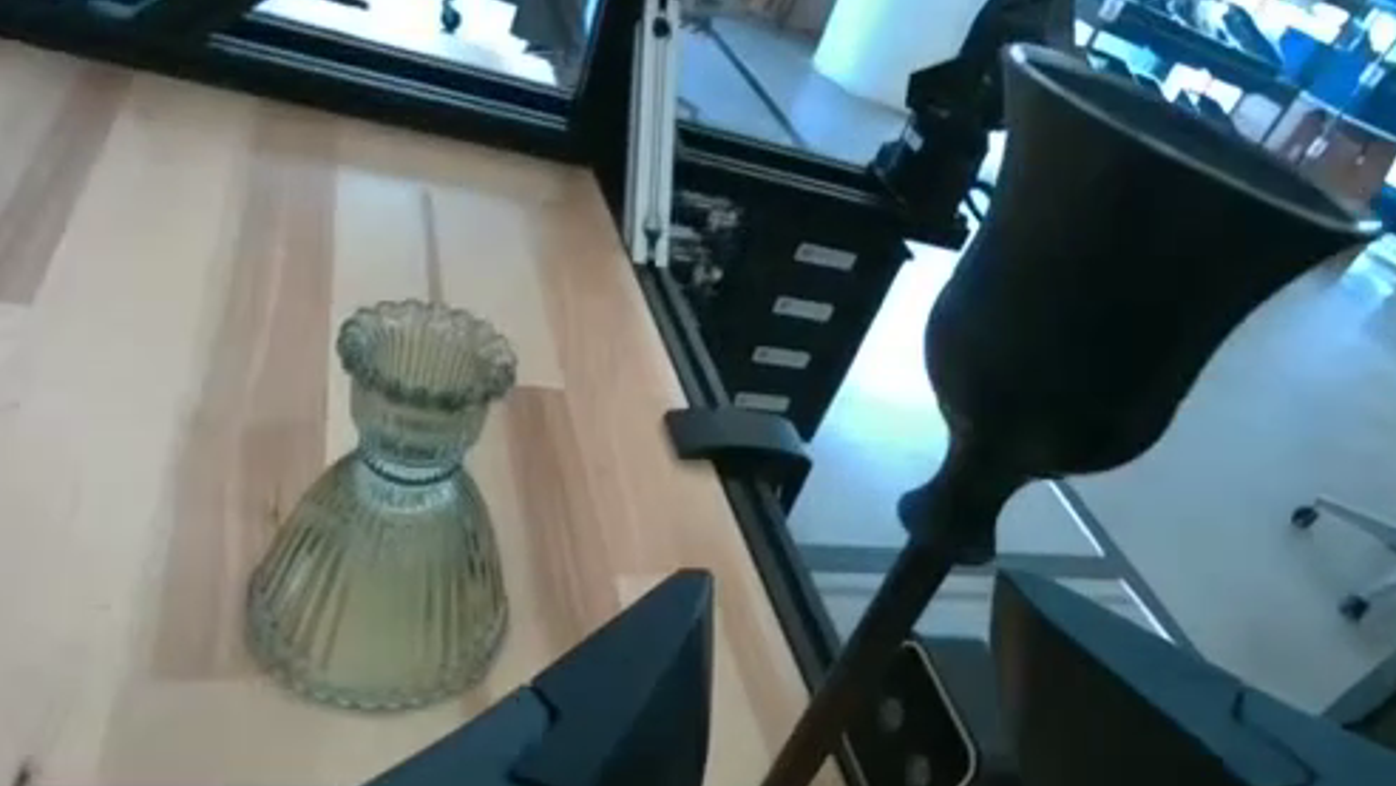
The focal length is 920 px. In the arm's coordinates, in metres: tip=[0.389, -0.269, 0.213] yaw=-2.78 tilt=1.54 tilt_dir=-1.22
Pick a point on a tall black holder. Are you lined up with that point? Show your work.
Tall black holder: pixel (1150, 231)
Where the gripper would land, going straight down: (847, 644)
Offset right in the picture ≈ 0.001 m
Offset up in the picture ≈ -0.021 m (as if seen from straight overhead; perspective puts the point's pixel above the landing spot)
Picture right, in the arm's axes = (cos(yaw), sin(yaw)) = (cos(-2.78), sin(-2.78)) = (-0.935, -0.354)
Picture up, in the arm's axes = (-sin(yaw), cos(yaw)) = (0.354, -0.935)
Move = offset right * picture right + offset up * picture up = 0.001 * (-0.935, -0.354) + (-0.021) * (0.354, -0.935) = (-0.008, 0.019) m
New position = tip + move = (0.389, -0.269) + (-0.008, 0.019) = (0.381, -0.250) m
Length of the move = sqrt((-0.008)^2 + 0.019^2) = 0.021 m
Lined up (within 0.02 m)? 0.021 >= 0.02, so no
